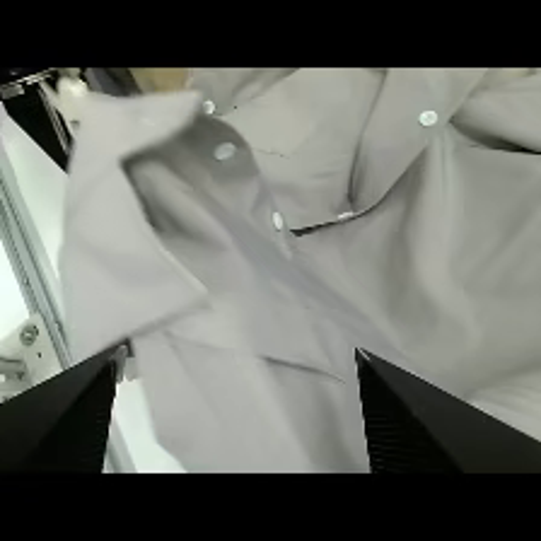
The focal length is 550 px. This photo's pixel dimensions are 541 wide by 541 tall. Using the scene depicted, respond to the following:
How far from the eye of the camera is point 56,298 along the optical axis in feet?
1.818

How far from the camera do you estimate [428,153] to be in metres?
0.425

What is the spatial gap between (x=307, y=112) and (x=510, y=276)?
0.222 meters

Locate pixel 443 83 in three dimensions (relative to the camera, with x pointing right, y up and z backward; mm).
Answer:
(159, 166, -426)

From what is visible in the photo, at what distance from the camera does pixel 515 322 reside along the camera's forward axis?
38.1 cm

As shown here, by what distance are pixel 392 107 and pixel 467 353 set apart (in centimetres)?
20.2

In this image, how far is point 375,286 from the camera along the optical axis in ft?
1.423

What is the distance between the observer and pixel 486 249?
0.398 meters

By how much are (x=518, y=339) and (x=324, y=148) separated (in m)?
0.218

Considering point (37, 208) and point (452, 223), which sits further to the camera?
point (37, 208)

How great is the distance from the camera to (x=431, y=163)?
1.386ft

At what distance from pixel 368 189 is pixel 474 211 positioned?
0.274 feet

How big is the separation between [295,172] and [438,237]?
0.448 ft

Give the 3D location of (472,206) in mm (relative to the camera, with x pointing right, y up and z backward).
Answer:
(175, 69, -410)

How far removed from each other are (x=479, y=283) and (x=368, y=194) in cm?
11.3

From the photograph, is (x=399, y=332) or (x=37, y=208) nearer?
(x=399, y=332)

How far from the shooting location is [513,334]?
38.0 centimetres

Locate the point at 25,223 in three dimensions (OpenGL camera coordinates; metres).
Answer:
(-0.223, 0.082, -0.593)

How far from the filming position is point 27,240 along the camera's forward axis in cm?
58.7

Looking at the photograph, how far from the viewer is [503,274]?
1.280 feet
